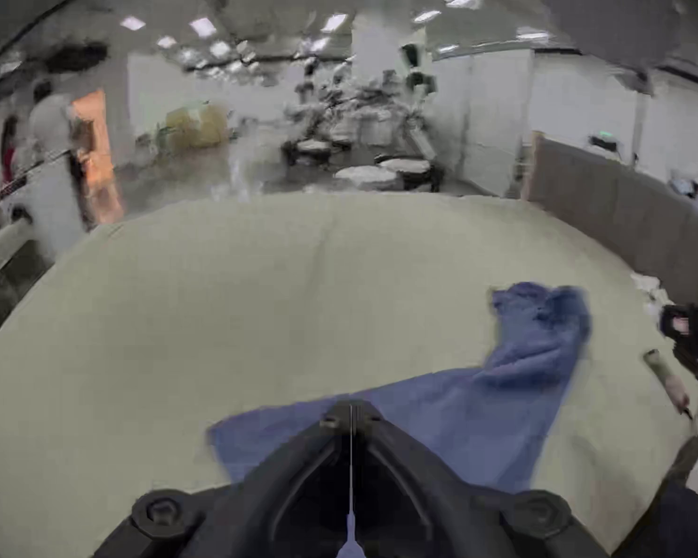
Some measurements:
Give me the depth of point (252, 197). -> 88.3 cm
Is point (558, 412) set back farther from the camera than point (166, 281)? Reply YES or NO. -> NO
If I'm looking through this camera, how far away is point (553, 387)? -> 26.0 cm
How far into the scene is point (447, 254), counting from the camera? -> 58.0 cm
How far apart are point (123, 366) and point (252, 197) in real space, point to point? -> 73.6 cm
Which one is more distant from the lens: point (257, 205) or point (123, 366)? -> point (257, 205)
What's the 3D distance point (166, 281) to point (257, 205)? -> 43.6 cm
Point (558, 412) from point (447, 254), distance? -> 40.7 cm
